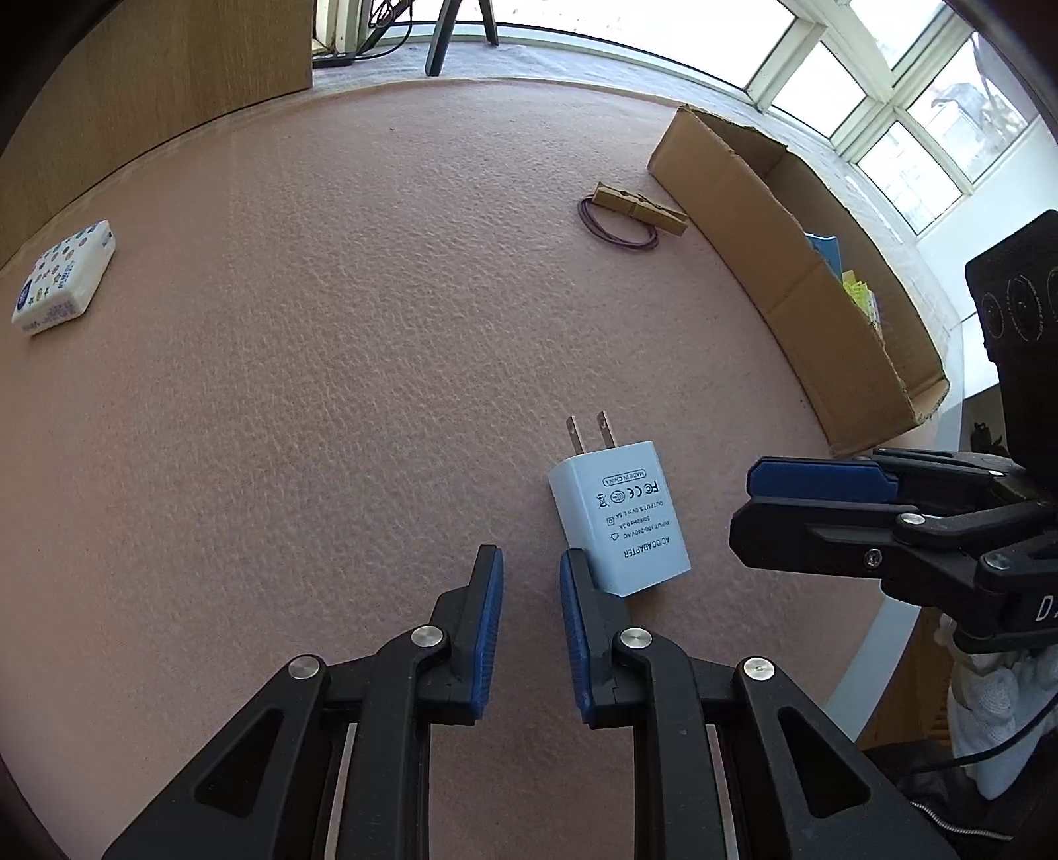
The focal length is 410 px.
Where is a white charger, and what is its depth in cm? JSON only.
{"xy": [611, 494], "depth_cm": 12.4}
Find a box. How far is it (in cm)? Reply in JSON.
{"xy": [747, 192], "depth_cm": 18.4}
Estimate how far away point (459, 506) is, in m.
0.13
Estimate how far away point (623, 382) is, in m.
0.17
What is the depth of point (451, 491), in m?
0.14
